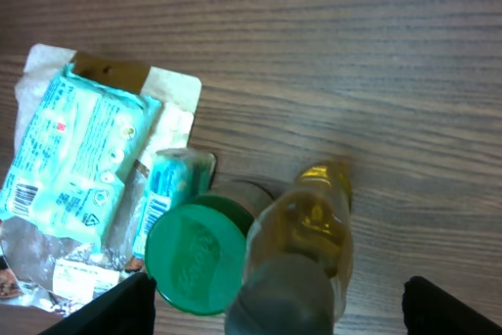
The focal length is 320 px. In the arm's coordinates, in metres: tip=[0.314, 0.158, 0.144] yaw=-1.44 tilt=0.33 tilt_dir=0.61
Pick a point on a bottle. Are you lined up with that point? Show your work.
Bottle: at (285, 311)
Spot straight below the gripper: (285, 291)
Error right in the picture ≈ 0.001 m
Error up in the picture ≈ 0.001 m
Picture right, in the arm's axes = (cos(yaw), sin(yaw)) = (cos(-1.44), sin(-1.44)) = (0.130, -0.991)
Picture up, in the arm's axes = (-sin(yaw), cos(yaw)) = (0.991, 0.130)
Move = error right * picture right + error up * picture up = 0.001 * (0.130, -0.991) + 0.001 * (0.991, 0.130) = (0.001, -0.001) m
Goal = tip + move = (0.314, 0.158) + (0.001, -0.001) = (0.315, 0.157) m
Length of the move = sqrt(0.001^2 + (-0.001)^2) = 0.001 m
Lined up (within 0.02 m)? 0.001 < 0.02, so yes
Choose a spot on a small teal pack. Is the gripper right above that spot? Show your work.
Small teal pack: at (183, 169)
Spot straight below the gripper: (285, 291)
Error right in the picture ≈ -0.086 m
Error up in the picture ≈ 0.021 m
Picture right, in the arm's axes = (cos(yaw), sin(yaw)) = (cos(-1.44), sin(-1.44)) = (0.130, -0.991)
Picture up, in the arm's axes = (-sin(yaw), cos(yaw)) = (0.991, 0.130)
Move = error right * picture right + error up * picture up = -0.086 * (0.130, -0.991) + 0.021 * (0.991, 0.130) = (0.010, 0.088) m
Goal = tip + move = (0.314, 0.158) + (0.010, 0.088) = (0.324, 0.246) m
Length of the move = sqrt(0.010^2 + 0.088^2) = 0.089 m
Lined up (within 0.02 m)? 0.089 >= 0.02, so no
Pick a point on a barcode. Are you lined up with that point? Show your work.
Barcode: at (24, 191)
Spot straight below the gripper: (285, 291)
Error right in the picture ≈ -0.206 m
Error up in the picture ≈ 0.003 m
Picture right, in the arm's axes = (cos(yaw), sin(yaw)) = (cos(-1.44), sin(-1.44)) = (0.130, -0.991)
Picture up, in the arm's axes = (-sin(yaw), cos(yaw)) = (0.991, 0.130)
Move = error right * picture right + error up * picture up = -0.206 * (0.130, -0.991) + 0.003 * (0.991, 0.130) = (-0.024, 0.205) m
Goal = tip + move = (0.314, 0.158) + (-0.024, 0.205) = (0.290, 0.363) m
Length of the move = sqrt((-0.024)^2 + 0.205^2) = 0.206 m
Lined up (within 0.02 m)? 0.206 >= 0.02, so no
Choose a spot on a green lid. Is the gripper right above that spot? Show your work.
Green lid: at (196, 241)
Spot straight below the gripper: (285, 291)
Error right in the picture ≈ -0.062 m
Error up in the picture ≈ -0.013 m (measured parallel to the ground, though from here the point appears above the landing spot)
Picture right, in the arm's axes = (cos(yaw), sin(yaw)) = (cos(-1.44), sin(-1.44)) = (0.130, -0.991)
Picture up, in the arm's axes = (-sin(yaw), cos(yaw)) = (0.991, 0.130)
Move = error right * picture right + error up * picture up = -0.062 * (0.130, -0.991) + (-0.013) * (0.991, 0.130) = (-0.021, 0.060) m
Goal = tip + move = (0.314, 0.158) + (-0.021, 0.060) = (0.293, 0.218) m
Length of the move = sqrt((-0.021)^2 + 0.060^2) = 0.064 m
Lined up (within 0.02 m)? 0.064 >= 0.02, so no
